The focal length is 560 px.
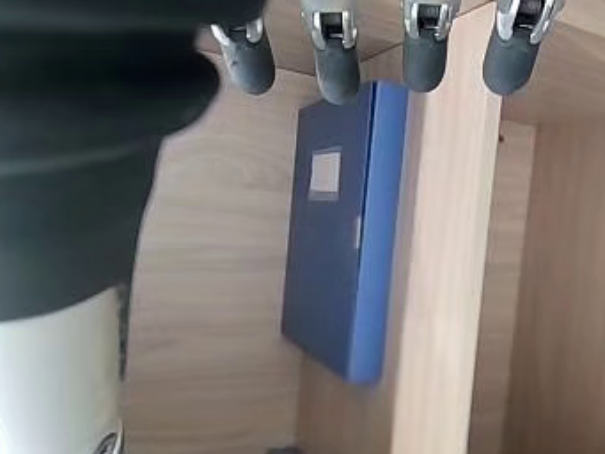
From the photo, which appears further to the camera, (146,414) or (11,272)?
(146,414)

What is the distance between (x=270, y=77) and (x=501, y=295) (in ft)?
2.48

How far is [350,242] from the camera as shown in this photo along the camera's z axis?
1.844 ft

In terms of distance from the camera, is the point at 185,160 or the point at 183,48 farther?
the point at 185,160

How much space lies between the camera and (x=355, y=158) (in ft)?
1.84

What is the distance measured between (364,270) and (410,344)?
0.272 ft

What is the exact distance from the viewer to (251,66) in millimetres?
160

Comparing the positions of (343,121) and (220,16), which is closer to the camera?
(220,16)

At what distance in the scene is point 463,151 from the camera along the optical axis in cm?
47.6

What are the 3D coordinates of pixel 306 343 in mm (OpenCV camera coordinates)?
(4, 135, 653)

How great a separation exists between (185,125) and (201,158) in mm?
638

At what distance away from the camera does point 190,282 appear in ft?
2.27

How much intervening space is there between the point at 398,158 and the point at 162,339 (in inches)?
14.13

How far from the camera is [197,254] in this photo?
69.2 centimetres

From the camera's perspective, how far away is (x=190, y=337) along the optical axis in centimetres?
69.8

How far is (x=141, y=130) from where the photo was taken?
5.1 centimetres

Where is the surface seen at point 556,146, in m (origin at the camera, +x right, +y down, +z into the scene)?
(0.371, -0.119, 0.811)
